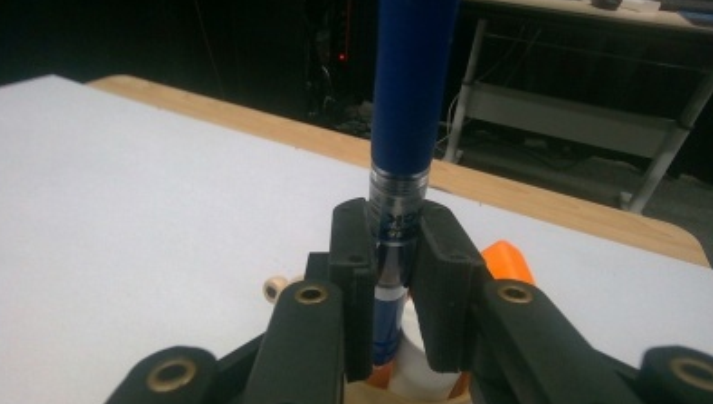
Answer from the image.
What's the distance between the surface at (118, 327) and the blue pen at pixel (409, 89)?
24.0 centimetres
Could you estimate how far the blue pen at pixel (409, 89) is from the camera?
5.9 centimetres
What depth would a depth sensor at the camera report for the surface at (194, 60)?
133.8 centimetres
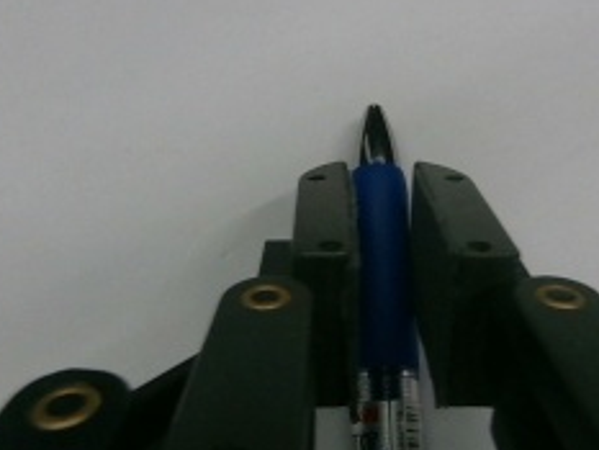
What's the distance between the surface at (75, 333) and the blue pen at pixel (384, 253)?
5.9 centimetres
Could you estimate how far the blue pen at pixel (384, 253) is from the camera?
9.3 centimetres
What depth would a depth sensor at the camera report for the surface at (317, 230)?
8.2 centimetres
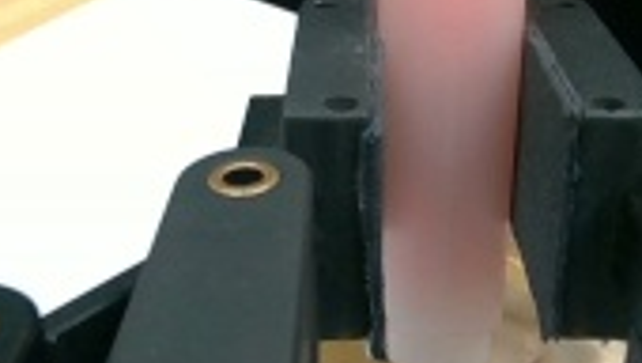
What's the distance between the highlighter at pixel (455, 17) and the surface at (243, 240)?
3.7 centimetres
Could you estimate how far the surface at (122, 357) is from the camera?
5.8 centimetres
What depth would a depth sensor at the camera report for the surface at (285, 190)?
7.5 centimetres
